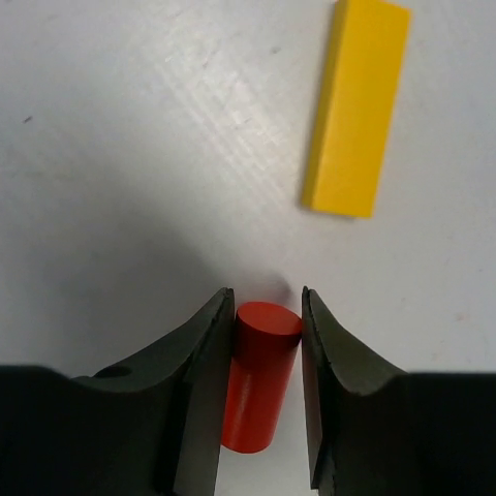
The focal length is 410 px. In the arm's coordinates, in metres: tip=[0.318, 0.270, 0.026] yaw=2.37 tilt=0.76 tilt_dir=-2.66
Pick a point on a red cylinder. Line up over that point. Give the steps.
Red cylinder: at (259, 372)
Spot straight below the gripper: (268, 299)
Error right in the picture ≈ -0.007 m
Error up in the picture ≈ -0.020 m
Picture right, in the arm's axes = (cos(yaw), sin(yaw)) = (cos(2.37), sin(2.37)) = (-0.717, 0.697)
Picture up, in the arm's axes = (-sin(yaw), cos(yaw)) = (-0.697, -0.717)
Move = error right × picture right + error up × picture up = -0.007 × (-0.717, 0.697) + (-0.020) × (-0.697, -0.717) = (0.019, 0.009) m
Target = tip + move = (0.318, 0.270) + (0.019, 0.009) = (0.337, 0.279) m
Length of the move = √(0.019² + 0.009²) = 0.021 m
Lined up already (within 0.02 m)? 0.021 ≥ 0.02, so no
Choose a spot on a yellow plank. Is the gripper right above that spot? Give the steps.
Yellow plank: at (358, 103)
Spot straight below the gripper: (268, 299)
Error right in the picture ≈ 0.033 m
Error up in the picture ≈ 0.070 m
Picture right, in the arm's axes = (cos(yaw), sin(yaw)) = (cos(2.37), sin(2.37)) = (-0.717, 0.697)
Picture up, in the arm's axes = (-sin(yaw), cos(yaw)) = (-0.697, -0.717)
Move = error right × picture right + error up × picture up = 0.033 × (-0.717, 0.697) + 0.070 × (-0.697, -0.717) = (-0.072, -0.027) m
Target = tip + move = (0.318, 0.270) + (-0.072, -0.027) = (0.246, 0.243) m
Length of the move = √((-0.072)² + (-0.027)²) = 0.077 m
Lined up (within 0.02 m)? 0.077 ≥ 0.02, so no
